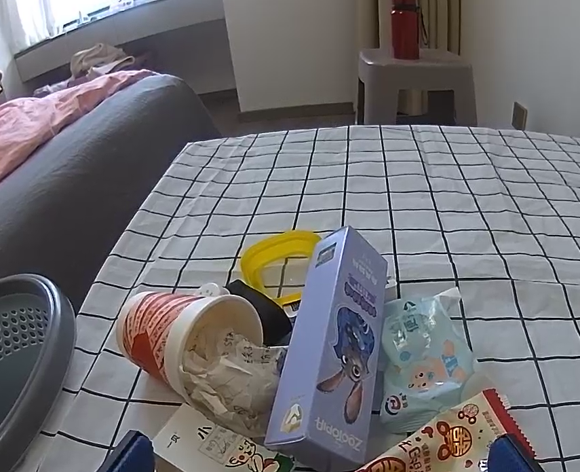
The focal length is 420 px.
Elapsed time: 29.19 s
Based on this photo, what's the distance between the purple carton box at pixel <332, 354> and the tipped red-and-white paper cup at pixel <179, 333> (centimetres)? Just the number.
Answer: 8.3
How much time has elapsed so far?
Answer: The elapsed time is 29.19 seconds.
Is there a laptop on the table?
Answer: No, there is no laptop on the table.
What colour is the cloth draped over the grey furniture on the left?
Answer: Pink
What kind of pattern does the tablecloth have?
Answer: It has a grid of dark lines on a white background.
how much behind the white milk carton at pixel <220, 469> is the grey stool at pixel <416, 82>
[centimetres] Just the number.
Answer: 79.0
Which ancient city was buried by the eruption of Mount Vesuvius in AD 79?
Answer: Pompeii was buried by the eruption of Mount Vesuvius in AD 79.
